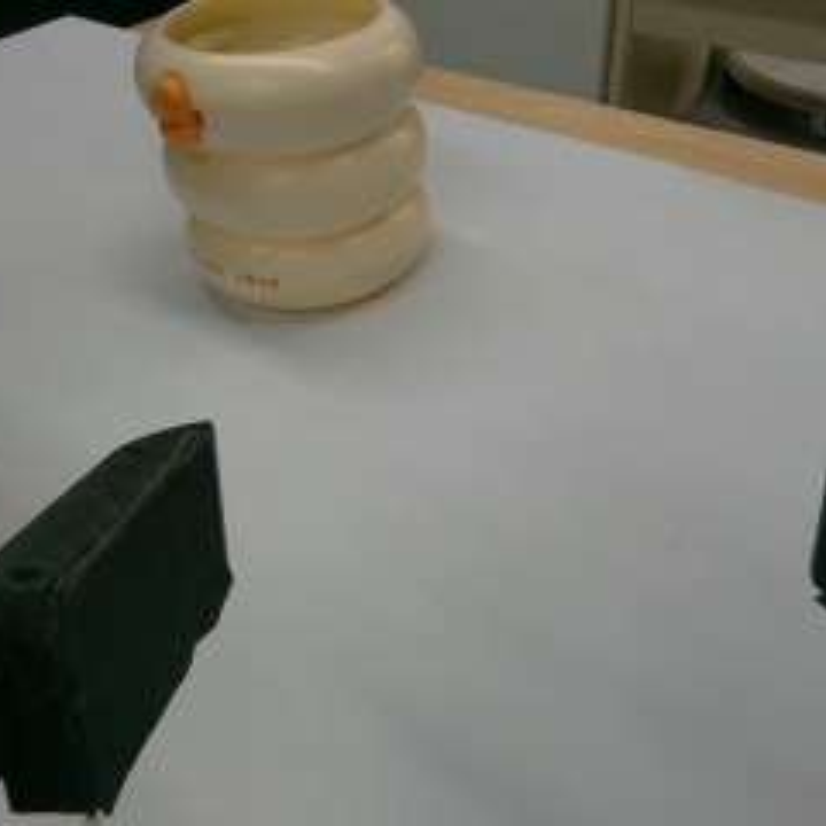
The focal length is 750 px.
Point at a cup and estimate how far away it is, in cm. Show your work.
Position in the image: (283, 146)
Edge pixels: (163, 159), (425, 147)
Span in pixels = √((425 - 163)² + (159 - 147)²) = 262 px
Actual span ≈ 9.5 cm
Depth = focal length · actual span / span in pixels = 750 · 9.5 / 262 = 27.2 cm
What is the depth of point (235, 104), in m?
0.24
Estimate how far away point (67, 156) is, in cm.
41.1
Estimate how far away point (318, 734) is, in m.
0.18
